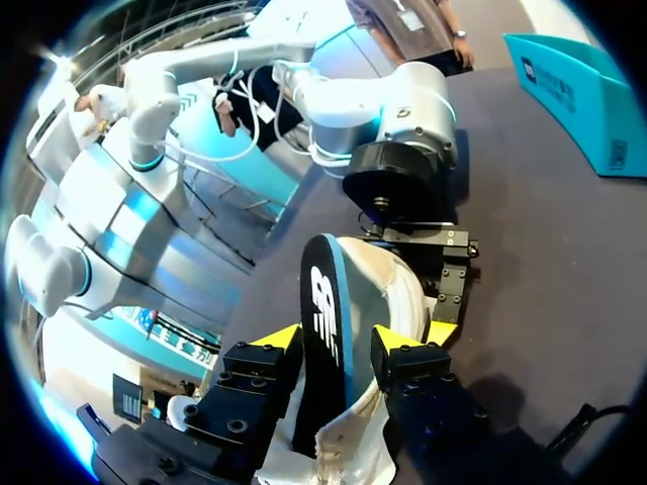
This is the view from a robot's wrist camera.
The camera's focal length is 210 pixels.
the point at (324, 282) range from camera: 0.113 m
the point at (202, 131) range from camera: 1.776 m
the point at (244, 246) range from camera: 2.229 m
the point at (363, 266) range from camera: 0.122 m
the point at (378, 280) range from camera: 0.121 m
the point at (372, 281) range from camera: 0.122 m
